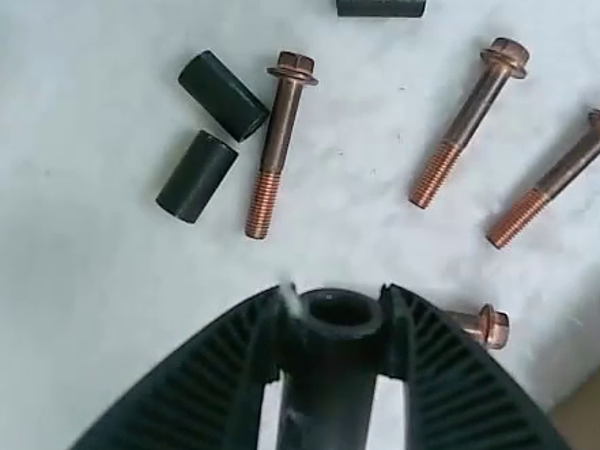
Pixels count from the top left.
The point at [342, 174] and the black sleeve located at [327, 413] sit about 6 inches from each other.
Measured point to point, the point at [275, 252] and the point at [512, 230] are 4 inches apart.
Looking through the camera, the black sleeve located at [327, 413] is about 5 inches away.
